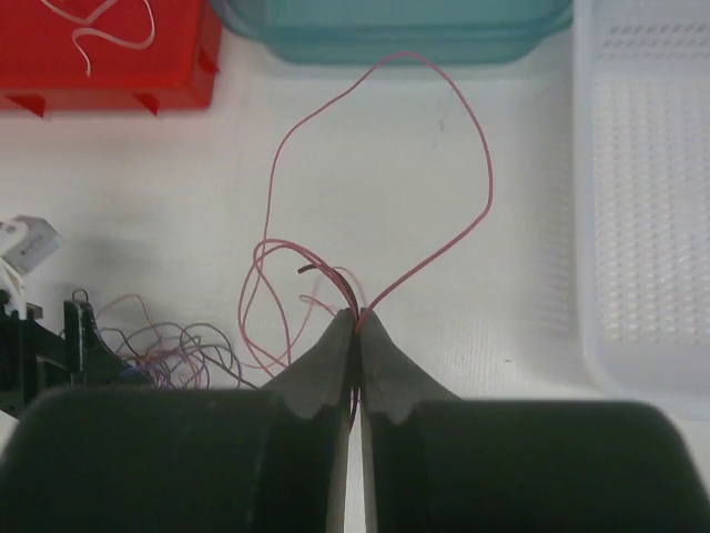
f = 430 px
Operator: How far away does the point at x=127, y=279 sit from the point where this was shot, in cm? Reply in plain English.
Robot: About 46.3 cm.
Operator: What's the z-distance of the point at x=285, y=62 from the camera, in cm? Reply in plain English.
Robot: Its depth is about 48.7 cm.
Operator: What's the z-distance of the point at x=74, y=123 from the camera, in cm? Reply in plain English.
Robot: Depth: 50.4 cm.
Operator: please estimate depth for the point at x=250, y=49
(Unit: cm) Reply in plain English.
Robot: That's 49.5 cm.
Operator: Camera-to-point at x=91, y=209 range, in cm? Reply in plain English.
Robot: 48.3 cm or so.
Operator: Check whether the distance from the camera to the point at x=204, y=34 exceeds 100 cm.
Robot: no
